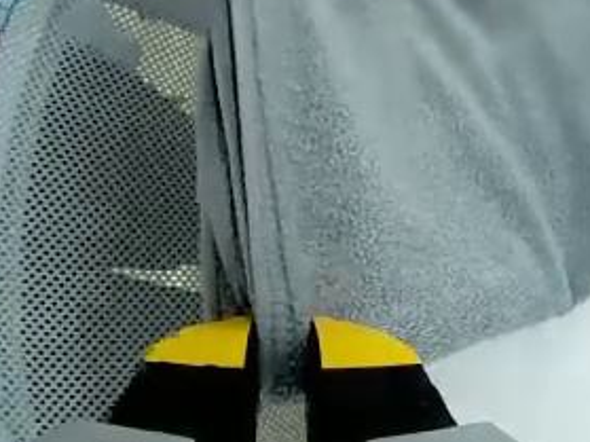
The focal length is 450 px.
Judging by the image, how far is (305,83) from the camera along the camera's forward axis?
14.1 centimetres

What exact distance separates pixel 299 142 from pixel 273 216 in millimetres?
25

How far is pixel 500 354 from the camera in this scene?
0.699 ft

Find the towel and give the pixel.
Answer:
(481,157)

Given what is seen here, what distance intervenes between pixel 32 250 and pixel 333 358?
0.14 metres

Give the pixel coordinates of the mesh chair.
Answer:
(79, 242)

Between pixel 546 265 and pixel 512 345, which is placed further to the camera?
pixel 512 345

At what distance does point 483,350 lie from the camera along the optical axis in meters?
0.22

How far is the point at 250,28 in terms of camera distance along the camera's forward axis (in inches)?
5.35

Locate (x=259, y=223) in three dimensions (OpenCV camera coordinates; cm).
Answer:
(-1.0, 0.1, 12.3)

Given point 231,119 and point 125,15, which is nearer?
point 231,119

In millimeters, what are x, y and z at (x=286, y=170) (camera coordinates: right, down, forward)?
(-2, -15, 131)

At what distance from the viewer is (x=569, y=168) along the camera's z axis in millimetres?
182

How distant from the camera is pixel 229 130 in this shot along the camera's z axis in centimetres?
12.9

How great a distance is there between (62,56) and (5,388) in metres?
0.15

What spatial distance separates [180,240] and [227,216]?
0.331 feet

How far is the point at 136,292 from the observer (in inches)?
7.83

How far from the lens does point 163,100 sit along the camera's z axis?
0.22 metres

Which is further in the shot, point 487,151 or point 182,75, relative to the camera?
point 182,75
